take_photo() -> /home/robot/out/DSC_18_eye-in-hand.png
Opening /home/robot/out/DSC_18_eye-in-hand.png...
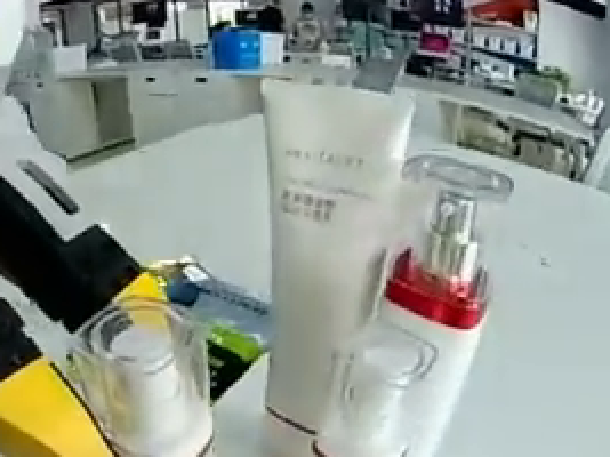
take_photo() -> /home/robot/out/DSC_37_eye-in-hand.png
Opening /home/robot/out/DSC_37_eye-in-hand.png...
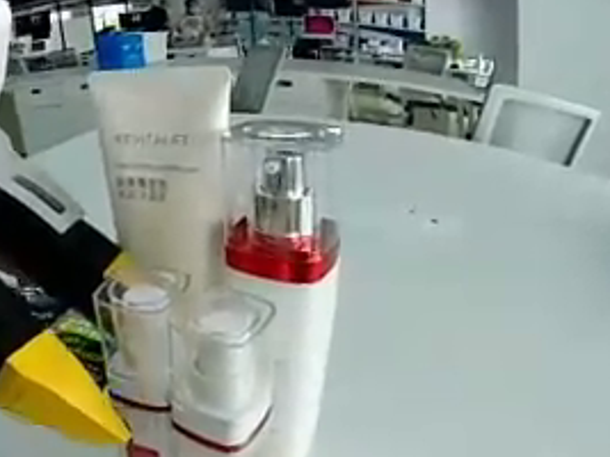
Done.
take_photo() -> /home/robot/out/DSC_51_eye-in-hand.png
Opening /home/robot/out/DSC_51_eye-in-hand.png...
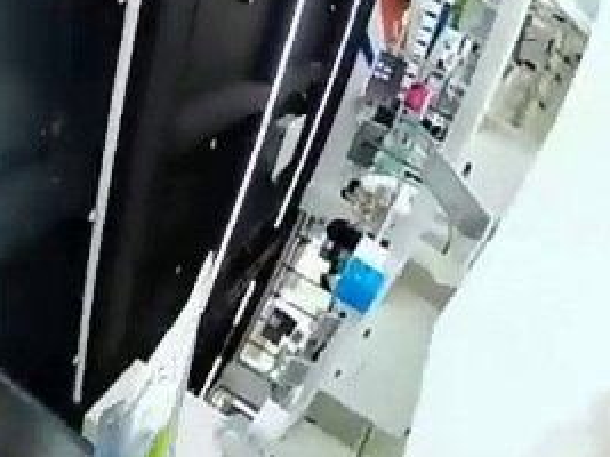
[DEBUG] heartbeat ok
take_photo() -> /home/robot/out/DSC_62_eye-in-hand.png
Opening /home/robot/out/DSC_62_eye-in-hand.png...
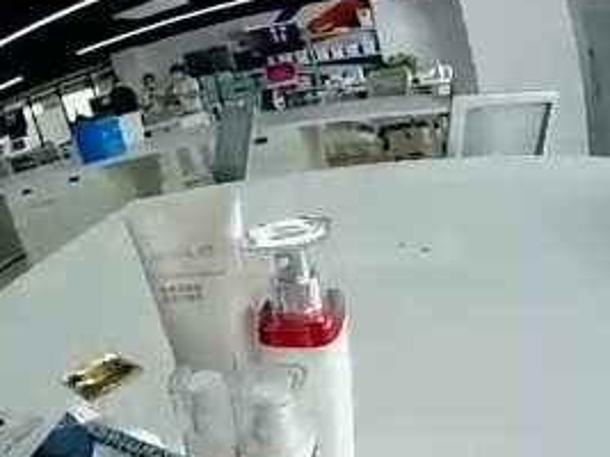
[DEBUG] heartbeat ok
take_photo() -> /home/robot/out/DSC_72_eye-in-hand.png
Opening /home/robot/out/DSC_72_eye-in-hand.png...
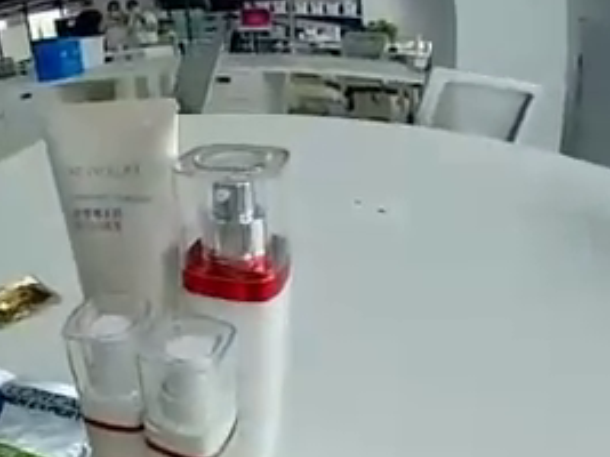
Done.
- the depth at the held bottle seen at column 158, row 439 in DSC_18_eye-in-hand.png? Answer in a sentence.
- The depth of the held bottle seen at column 158, row 439 in DSC_18_eye-in-hand.png is 103mm.
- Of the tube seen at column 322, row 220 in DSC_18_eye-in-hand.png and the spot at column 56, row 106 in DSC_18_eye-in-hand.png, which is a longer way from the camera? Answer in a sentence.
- Checking the tube seen at column 322, row 220 in DSC_18_eye-in-hand.png against the spot at column 56, row 106 in DSC_18_eye-in-hand.png, the farther from the camera turns out to be the spot at column 56, row 106 in DSC_18_eye-in-hand.png.
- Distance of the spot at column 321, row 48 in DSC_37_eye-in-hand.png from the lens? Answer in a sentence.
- The depth of the spot at column 321, row 48 in DSC_37_eye-in-hand.png is 4854mm.
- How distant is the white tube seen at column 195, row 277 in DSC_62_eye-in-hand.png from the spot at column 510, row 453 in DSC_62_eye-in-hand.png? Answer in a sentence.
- The actual distance between the spot at column 510, row 453 in DSC_62_eye-in-hand.png and the white tube seen at column 195, row 277 in DSC_62_eye-in-hand.png is close to 228mm.
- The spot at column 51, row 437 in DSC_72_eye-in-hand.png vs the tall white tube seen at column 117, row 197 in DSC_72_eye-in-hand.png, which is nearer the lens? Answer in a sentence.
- When the spot at column 51, row 437 in DSC_72_eye-in-hand.png and the tall white tube seen at column 117, row 197 in DSC_72_eye-in-hand.png are compared by distance to the camera, the closer is the tall white tube seen at column 117, row 197 in DSC_72_eye-in-hand.png.
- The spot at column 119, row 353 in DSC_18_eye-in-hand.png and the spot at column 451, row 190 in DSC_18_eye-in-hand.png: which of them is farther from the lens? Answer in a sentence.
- As for the spot at column 119, row 353 in DSC_18_eye-in-hand.png and the spot at column 451, row 190 in DSC_18_eye-in-hand.png, the farther away is the spot at column 451, row 190 in DSC_18_eye-in-hand.png.
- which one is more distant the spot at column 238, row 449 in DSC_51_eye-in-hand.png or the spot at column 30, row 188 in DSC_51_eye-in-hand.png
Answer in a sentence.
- In terms of distance to the camera, between the spot at column 238, row 449 in DSC_51_eye-in-hand.png and the spot at column 30, row 188 in DSC_51_eye-in-hand.png the larger belongs to the spot at column 238, row 449 in DSC_51_eye-in-hand.png.
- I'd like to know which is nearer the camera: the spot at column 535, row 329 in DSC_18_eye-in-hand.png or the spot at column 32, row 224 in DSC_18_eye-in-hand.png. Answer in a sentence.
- Of the spot at column 535, row 329 in DSC_18_eye-in-hand.png and the spot at column 32, row 224 in DSC_18_eye-in-hand.png, the shallower in depth is the spot at column 32, row 224 in DSC_18_eye-in-hand.png.
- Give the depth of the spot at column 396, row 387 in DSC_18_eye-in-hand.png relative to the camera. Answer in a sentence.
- Measured from the camera, the spot at column 396, row 387 in DSC_18_eye-in-hand.png is 133mm away.
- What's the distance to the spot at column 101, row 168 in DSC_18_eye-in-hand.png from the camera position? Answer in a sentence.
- The z-distance from the camera to the spot at column 101, row 168 in DSC_18_eye-in-hand.png is 747mm.
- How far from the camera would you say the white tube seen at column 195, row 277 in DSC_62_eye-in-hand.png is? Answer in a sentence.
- In camera coordinates, the white tube seen at column 195, row 277 in DSC_62_eye-in-hand.png has a depth of 222mm.
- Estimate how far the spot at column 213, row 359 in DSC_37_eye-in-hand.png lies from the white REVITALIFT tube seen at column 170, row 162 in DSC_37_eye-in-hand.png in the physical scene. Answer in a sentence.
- Taking depth into account, the white REVITALIFT tube seen at column 170, row 162 in DSC_37_eye-in-hand.png and the spot at column 213, row 359 in DSC_37_eye-in-hand.png are 79mm apart.
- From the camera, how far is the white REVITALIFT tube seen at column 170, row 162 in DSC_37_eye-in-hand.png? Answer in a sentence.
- As far as I can tell, the white REVITALIFT tube seen at column 170, row 162 in DSC_37_eye-in-hand.png is 175mm from the camera.
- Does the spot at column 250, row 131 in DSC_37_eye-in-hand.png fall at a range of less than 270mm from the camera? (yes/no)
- Yes.
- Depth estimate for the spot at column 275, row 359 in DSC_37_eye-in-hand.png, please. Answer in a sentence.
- The spot at column 275, row 359 in DSC_37_eye-in-hand.png sits 173mm from the camera.
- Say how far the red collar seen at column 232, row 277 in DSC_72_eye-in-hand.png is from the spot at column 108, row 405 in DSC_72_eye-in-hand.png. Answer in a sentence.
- From the red collar seen at column 232, row 277 in DSC_72_eye-in-hand.png to the spot at column 108, row 405 in DSC_72_eye-in-hand.png it is 63mm.
